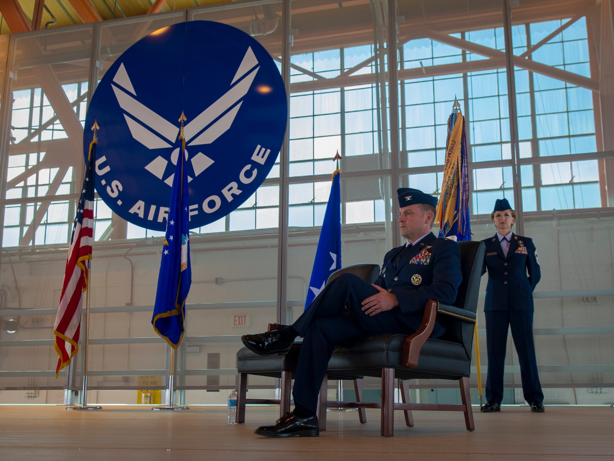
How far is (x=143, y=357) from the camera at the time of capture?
18.8 feet

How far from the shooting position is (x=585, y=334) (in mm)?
5001

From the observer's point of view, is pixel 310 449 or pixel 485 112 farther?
pixel 485 112

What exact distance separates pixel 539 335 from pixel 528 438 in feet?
10.6

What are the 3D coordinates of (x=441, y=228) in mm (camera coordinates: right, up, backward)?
(994, 15, -4382)

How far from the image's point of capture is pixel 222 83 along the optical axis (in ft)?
20.7

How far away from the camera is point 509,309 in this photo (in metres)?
4.14

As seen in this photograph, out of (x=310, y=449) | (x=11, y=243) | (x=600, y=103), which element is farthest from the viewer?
(x=11, y=243)

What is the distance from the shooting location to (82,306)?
18.0 ft

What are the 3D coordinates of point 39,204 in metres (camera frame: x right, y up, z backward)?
(-2.91, 0.28, -6.47)

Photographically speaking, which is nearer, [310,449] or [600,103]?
[310,449]

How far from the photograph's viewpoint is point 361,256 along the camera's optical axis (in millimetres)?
5558

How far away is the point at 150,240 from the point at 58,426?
3.40m

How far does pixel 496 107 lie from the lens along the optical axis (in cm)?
562

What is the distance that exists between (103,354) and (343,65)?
3.78 metres

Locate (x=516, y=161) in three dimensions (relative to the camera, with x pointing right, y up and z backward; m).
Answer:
(1.92, 0.64, -5.45)

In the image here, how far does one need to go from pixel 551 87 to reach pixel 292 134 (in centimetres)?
252

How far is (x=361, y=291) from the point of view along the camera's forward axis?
226 cm

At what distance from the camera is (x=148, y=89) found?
253 inches

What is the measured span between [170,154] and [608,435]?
16.3ft

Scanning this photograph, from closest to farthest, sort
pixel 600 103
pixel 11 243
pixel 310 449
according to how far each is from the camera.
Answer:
pixel 310 449, pixel 600 103, pixel 11 243

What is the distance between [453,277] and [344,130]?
3784mm
